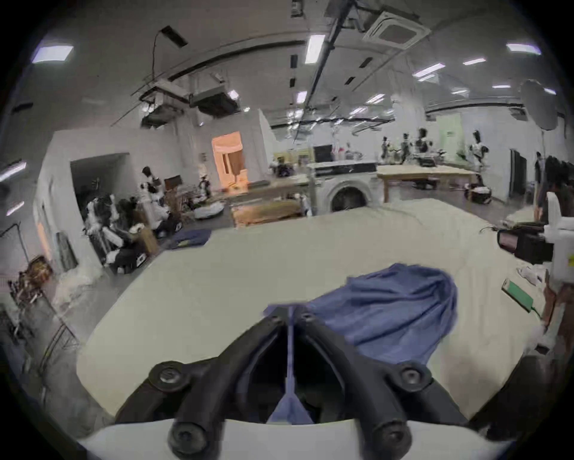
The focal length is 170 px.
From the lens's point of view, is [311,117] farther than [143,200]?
Yes

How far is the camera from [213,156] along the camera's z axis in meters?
5.614

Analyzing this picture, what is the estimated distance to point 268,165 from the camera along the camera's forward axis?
5952 millimetres

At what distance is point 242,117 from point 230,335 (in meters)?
6.628

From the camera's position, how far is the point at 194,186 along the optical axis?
527.7 centimetres

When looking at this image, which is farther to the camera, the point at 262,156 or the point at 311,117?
the point at 311,117

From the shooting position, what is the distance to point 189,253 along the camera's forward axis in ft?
2.588

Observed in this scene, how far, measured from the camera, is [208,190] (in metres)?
3.499

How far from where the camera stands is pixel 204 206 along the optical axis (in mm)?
3575

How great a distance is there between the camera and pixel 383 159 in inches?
215.89

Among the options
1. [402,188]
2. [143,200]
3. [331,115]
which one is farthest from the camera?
[331,115]

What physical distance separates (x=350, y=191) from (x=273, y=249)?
99.6cm

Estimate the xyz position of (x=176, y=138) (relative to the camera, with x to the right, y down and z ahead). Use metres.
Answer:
(-3.884, -3.217, 4.598)

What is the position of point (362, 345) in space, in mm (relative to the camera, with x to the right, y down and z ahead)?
(155, 237, 276)

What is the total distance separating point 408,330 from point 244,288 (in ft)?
1.550

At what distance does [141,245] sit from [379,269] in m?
3.036

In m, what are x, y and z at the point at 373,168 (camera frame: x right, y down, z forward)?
(0.759, -0.547, 1.312)

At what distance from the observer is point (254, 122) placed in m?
5.281

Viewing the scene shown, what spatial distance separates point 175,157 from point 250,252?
6041 millimetres

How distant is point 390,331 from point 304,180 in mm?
1379

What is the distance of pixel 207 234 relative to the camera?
0.962 metres

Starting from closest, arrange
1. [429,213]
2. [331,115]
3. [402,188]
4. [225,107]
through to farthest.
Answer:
1. [429,213]
2. [402,188]
3. [225,107]
4. [331,115]

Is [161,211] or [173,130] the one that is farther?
[173,130]
